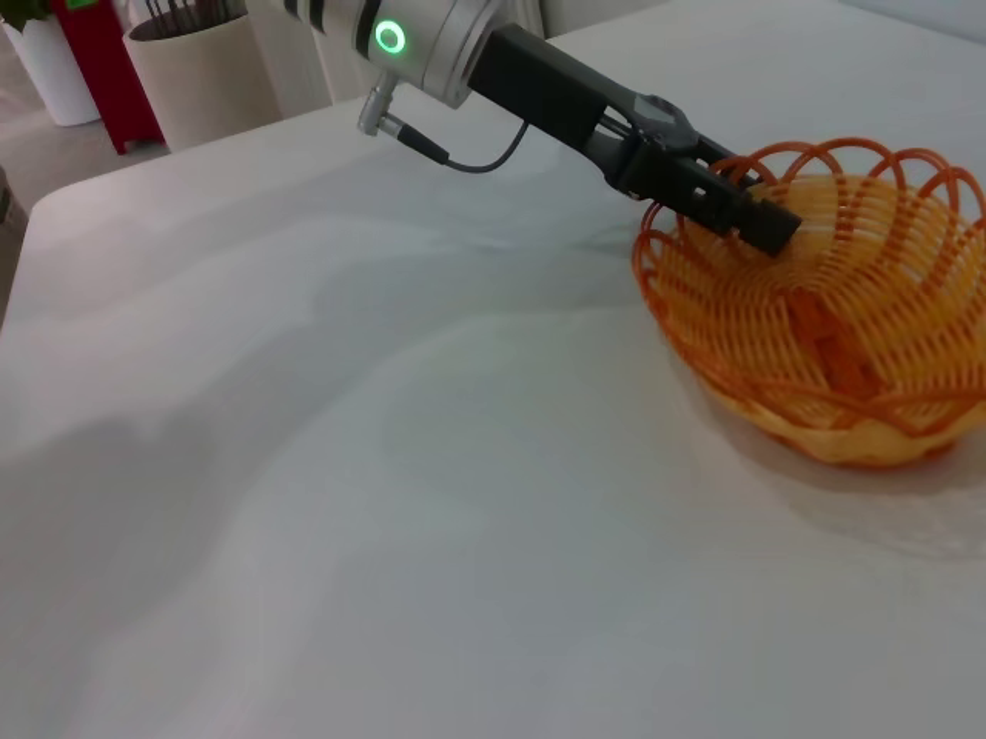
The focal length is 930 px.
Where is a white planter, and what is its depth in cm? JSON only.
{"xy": [207, 83], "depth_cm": 185.6}
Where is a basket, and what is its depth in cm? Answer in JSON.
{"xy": [843, 342], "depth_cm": 35.4}
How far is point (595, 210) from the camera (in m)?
0.499
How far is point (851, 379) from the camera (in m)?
0.337
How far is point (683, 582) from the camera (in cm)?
28.5
